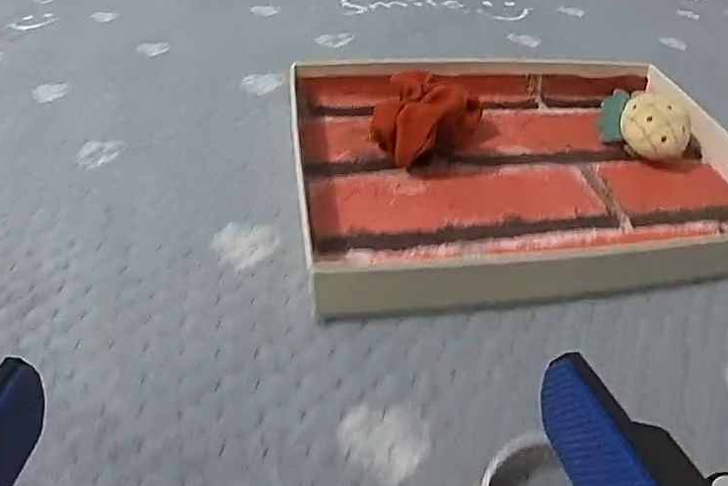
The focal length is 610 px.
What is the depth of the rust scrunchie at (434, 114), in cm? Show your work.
Real span ≈ 6.5 cm
Edges: (398, 167), (447, 80)
Span in pixels = √((447 − 398)² + (167 − 80)²) = 100 px
Depth = focal length × real span / span in pixels = 610 × 6.5 / 100 = 39.6 cm
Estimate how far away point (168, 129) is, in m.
0.47
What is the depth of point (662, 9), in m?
0.72
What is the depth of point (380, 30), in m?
0.64
